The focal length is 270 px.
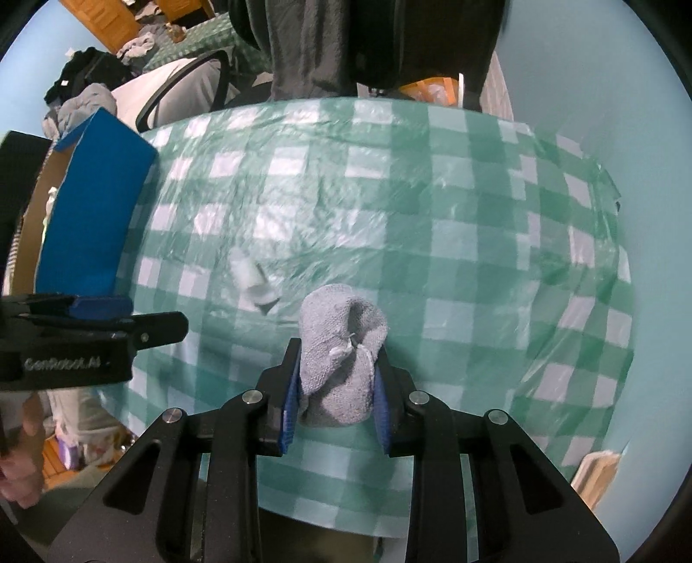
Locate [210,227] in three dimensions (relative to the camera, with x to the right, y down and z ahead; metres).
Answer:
(-0.112, -0.048, 0.221)

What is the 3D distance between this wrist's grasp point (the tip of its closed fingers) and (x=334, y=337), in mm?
31

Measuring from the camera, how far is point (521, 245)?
167 millimetres

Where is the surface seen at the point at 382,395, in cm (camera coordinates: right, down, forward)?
(1.6, 3.8, 8.2)

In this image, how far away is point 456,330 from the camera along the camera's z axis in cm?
16.8

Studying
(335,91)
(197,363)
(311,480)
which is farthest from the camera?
(335,91)

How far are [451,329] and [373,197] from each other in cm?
11.3

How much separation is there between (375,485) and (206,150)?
35.1 cm

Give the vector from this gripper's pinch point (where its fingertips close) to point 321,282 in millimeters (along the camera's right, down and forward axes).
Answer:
(-11, -35, 64)

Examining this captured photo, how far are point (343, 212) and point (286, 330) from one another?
3.87 inches

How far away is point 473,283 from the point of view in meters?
0.171

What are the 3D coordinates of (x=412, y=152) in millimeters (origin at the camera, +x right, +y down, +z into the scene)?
(65, -106, 197)

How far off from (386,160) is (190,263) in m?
0.194

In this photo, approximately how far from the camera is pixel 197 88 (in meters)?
0.823

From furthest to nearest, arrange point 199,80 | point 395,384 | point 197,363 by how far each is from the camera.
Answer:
point 199,80 → point 197,363 → point 395,384

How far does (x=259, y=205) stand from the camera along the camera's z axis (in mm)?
215

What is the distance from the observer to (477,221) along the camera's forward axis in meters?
0.178

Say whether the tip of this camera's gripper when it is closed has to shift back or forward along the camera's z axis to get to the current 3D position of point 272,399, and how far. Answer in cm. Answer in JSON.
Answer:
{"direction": "back", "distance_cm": 5.3}

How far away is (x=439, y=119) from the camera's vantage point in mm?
198

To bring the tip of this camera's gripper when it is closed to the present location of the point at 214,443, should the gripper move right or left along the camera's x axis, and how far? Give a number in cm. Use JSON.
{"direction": "left", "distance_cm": 3.2}

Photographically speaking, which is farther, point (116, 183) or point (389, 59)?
point (389, 59)

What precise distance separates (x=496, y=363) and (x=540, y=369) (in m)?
0.041

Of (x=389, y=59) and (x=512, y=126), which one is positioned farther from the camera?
(x=389, y=59)

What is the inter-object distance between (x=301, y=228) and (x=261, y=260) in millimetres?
41

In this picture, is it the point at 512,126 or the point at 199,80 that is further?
the point at 199,80

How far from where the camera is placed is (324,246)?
19.8 cm

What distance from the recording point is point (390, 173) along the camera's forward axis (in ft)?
0.649
